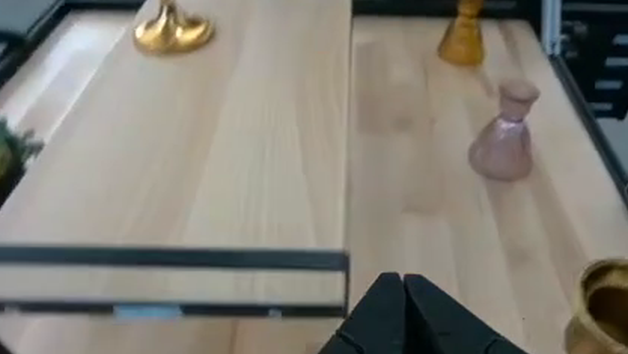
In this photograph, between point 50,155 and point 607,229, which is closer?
point 50,155

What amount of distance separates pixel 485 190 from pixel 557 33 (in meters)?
0.34

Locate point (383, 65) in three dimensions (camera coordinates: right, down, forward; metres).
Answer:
(0.090, -0.142, 0.630)

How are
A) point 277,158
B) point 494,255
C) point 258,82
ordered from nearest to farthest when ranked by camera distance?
point 277,158 < point 258,82 < point 494,255

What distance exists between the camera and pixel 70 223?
0.27m

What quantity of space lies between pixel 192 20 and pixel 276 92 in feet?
0.40

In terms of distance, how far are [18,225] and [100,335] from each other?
151mm

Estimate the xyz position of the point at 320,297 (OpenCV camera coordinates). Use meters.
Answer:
(0.003, 0.056, 0.224)

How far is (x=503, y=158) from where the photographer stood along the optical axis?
0.47m

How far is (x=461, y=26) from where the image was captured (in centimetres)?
63.2

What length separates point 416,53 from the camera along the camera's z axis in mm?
644

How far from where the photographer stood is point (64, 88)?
64.3cm

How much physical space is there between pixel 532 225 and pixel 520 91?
0.13 m

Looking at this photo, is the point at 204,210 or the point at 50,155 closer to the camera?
the point at 204,210

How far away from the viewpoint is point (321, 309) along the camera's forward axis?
8.79 inches

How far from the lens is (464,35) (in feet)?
2.06

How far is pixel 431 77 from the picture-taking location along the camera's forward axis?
0.60 m

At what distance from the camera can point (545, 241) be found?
410mm

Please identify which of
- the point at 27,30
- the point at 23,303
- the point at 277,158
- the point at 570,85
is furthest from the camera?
the point at 27,30

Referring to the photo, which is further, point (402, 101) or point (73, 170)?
point (402, 101)

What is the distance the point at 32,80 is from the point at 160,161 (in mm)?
457

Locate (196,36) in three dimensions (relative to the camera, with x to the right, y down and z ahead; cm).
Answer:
(-9.2, -11.1, 40.5)

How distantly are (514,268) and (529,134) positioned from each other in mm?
155
